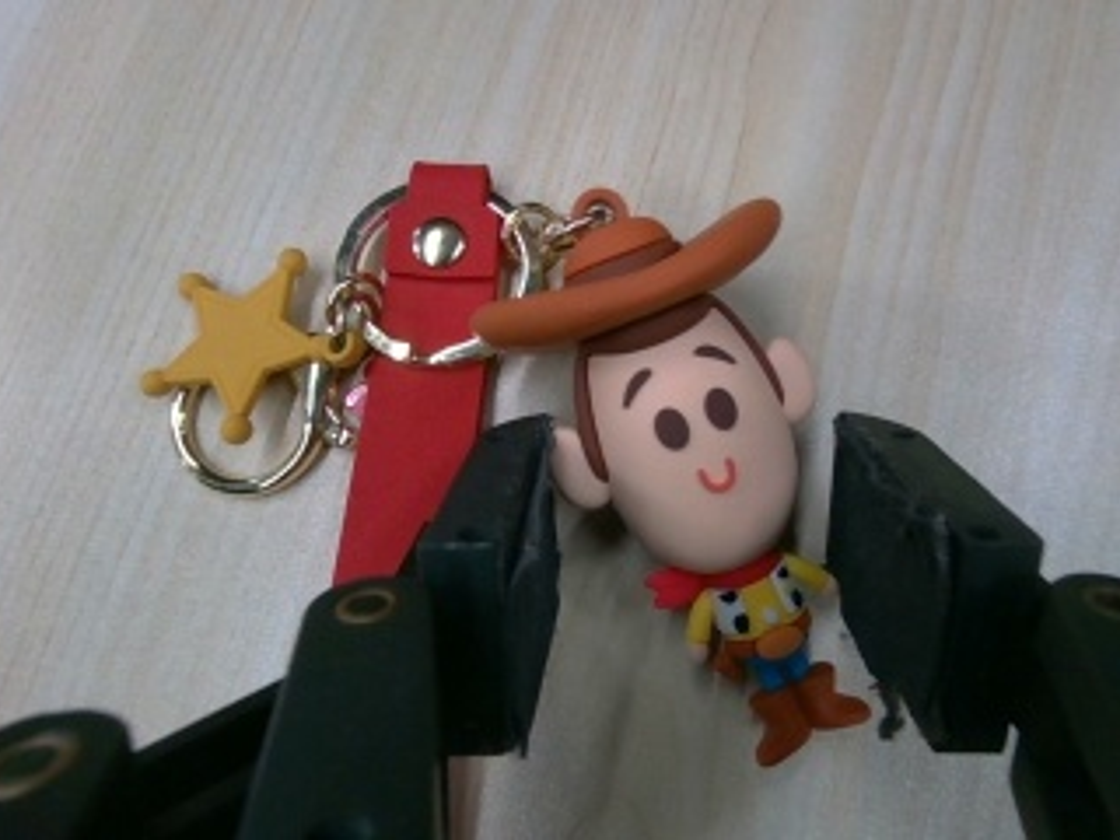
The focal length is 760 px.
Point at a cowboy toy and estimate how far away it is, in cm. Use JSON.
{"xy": [677, 453], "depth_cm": 9.0}
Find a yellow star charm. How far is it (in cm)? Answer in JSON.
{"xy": [250, 344], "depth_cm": 10.9}
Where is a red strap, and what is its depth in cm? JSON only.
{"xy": [425, 400], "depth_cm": 10.8}
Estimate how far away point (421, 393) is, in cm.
10.8
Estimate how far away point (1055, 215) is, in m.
0.119
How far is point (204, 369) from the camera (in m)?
0.109
